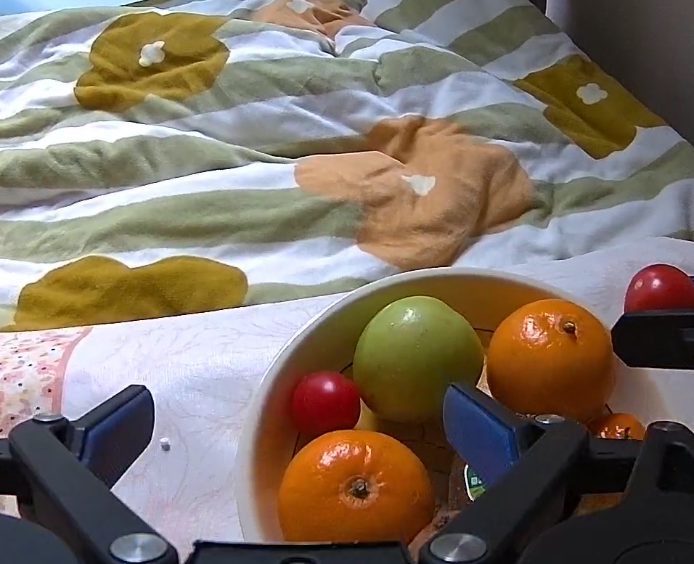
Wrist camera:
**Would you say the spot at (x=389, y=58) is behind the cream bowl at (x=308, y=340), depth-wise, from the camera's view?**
Yes

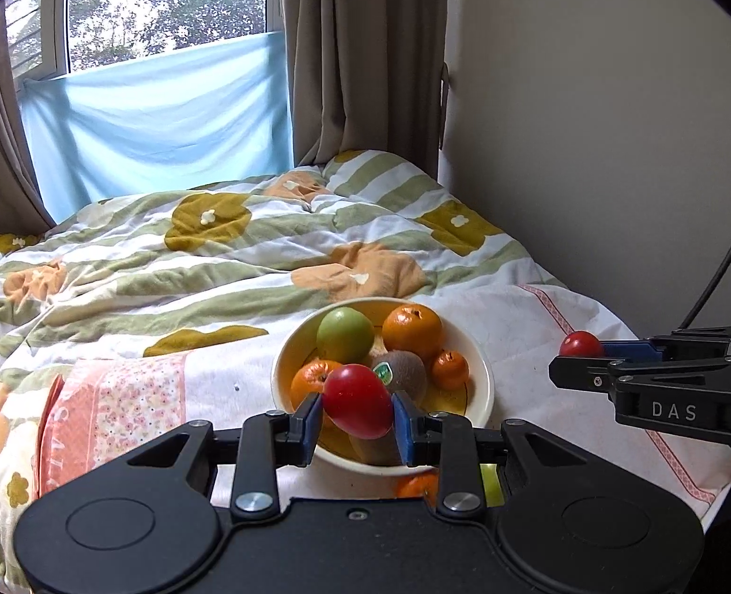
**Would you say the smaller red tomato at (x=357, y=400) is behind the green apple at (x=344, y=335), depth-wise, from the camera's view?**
No

